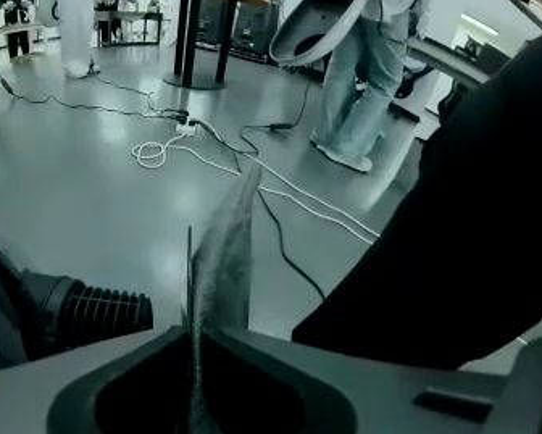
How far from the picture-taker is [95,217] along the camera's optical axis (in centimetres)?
60.6

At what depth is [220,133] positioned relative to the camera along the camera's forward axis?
1265 mm

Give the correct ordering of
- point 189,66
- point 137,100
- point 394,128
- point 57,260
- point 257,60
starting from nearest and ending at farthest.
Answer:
1. point 57,260
2. point 137,100
3. point 189,66
4. point 394,128
5. point 257,60

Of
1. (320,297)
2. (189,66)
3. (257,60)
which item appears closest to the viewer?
(320,297)

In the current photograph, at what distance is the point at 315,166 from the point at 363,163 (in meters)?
0.401

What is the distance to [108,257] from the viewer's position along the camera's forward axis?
53.5 centimetres

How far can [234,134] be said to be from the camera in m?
1.293

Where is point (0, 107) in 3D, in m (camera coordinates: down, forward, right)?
(-0.751, 0.858, -1.689)

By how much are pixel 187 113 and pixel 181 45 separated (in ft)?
3.743

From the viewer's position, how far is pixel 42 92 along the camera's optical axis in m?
1.120

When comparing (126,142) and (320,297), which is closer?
(320,297)

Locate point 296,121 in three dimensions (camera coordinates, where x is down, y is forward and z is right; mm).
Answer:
(-683, 1749, 201)

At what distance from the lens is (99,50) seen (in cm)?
242.6

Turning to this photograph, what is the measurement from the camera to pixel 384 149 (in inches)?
77.24

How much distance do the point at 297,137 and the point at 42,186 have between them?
4.564 feet

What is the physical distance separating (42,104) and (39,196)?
3.376ft

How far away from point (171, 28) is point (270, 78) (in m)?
3.221

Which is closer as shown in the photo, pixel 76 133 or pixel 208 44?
pixel 76 133

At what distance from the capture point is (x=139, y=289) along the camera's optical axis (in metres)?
0.511

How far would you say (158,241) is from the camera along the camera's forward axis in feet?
2.090

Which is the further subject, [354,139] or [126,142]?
[354,139]

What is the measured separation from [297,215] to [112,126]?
1004 millimetres

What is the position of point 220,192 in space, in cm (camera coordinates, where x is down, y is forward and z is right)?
(-9.0, 88.5, -18.4)
